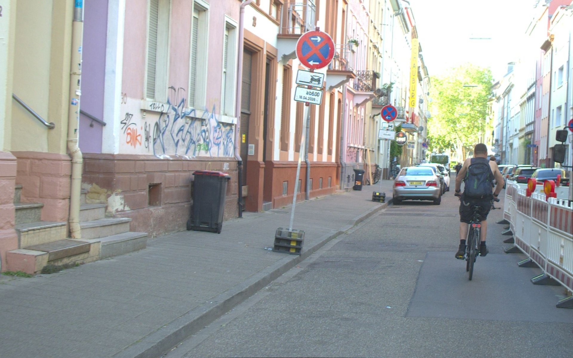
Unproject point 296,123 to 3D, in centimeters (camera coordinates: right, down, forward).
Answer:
(33, -144, 2854)

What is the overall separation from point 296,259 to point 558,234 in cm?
355

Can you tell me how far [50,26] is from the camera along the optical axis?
1192cm

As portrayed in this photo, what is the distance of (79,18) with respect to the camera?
12.0 metres

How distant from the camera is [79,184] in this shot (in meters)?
12.1

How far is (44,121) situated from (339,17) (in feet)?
82.6

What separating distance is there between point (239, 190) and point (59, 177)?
369 inches

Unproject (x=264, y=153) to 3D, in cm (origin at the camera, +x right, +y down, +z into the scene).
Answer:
(-46, -51, 2409)

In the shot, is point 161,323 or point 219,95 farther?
point 219,95

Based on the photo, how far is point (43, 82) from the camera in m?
11.9

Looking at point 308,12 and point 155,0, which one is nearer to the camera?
point 155,0

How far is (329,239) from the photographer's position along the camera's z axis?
58.8 ft

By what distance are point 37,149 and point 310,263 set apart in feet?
15.3

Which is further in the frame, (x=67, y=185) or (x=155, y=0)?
(x=155, y=0)

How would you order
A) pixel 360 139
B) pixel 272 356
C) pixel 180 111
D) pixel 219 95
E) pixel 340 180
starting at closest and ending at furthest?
pixel 272 356
pixel 180 111
pixel 219 95
pixel 340 180
pixel 360 139

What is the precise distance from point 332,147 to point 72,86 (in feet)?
82.2

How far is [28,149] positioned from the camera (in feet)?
39.3

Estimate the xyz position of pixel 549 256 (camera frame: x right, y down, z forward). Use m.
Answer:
(3.61, 1.10, 13.95)

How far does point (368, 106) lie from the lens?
4917 centimetres

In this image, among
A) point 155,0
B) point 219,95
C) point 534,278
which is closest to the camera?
point 534,278

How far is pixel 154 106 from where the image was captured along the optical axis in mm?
15008

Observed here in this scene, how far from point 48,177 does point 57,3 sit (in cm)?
202

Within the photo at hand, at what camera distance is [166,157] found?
51.5 ft
